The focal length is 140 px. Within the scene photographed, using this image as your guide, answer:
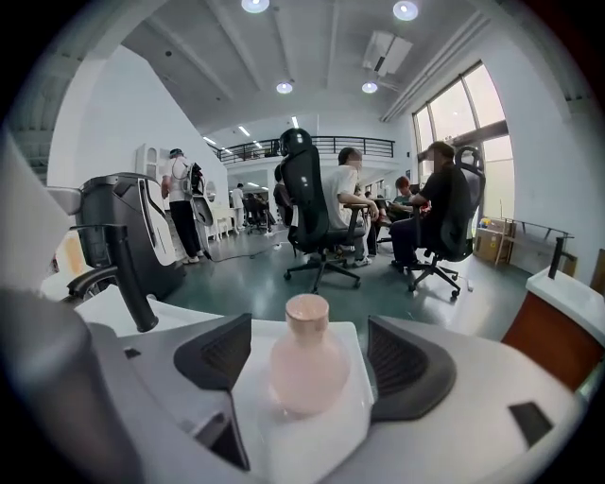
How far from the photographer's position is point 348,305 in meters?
0.913

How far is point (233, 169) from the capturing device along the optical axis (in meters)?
5.548

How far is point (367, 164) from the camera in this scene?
17.668 feet

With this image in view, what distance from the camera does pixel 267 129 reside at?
5.305 metres

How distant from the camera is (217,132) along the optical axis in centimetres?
518.8

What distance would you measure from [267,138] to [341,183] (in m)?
6.726

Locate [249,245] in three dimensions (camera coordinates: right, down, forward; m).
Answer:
(-1.083, 0.003, 2.638)

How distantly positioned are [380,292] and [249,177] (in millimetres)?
6904

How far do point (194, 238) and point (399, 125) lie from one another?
7.884m

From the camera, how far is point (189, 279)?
1.237 metres

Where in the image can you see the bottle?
[307,364]

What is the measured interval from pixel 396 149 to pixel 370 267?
21.225ft

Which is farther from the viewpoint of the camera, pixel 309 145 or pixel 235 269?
pixel 235 269

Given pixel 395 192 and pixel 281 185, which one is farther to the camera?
pixel 395 192

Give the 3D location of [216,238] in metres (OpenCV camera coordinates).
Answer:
(-2.184, -0.160, 3.154)

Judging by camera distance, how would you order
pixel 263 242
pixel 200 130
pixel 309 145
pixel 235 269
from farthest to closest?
pixel 200 130, pixel 263 242, pixel 235 269, pixel 309 145

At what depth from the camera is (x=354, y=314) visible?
2.728 ft

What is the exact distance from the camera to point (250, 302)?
3.175 feet
